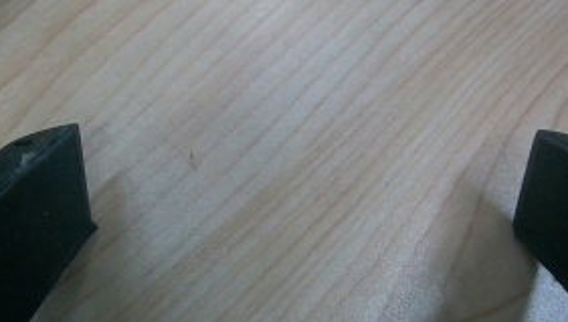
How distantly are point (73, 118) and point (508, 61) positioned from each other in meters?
0.111

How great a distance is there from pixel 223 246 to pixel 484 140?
0.218 feet

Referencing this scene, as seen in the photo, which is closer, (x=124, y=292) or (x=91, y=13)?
(x=124, y=292)

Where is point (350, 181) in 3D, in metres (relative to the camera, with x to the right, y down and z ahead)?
(0.015, 0.004, 0.102)

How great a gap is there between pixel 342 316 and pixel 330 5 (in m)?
0.079

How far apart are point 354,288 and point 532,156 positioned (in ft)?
0.141

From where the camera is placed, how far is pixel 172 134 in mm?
103

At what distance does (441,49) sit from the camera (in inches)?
4.57

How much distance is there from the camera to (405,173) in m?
0.104

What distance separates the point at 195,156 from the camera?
102 millimetres

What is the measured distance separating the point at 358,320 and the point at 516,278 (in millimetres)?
35

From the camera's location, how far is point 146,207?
97mm

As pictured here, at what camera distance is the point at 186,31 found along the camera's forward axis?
0.114 metres

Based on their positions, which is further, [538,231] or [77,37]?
[77,37]

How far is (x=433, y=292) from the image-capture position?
0.095 meters

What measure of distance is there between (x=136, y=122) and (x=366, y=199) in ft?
0.187

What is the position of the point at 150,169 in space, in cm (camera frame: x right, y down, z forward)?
(-3.1, 0.2, 10.0)

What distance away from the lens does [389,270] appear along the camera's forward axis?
0.096m

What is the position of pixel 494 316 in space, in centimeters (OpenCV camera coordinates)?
(4.3, 3.2, 9.4)

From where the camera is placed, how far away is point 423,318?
93 millimetres
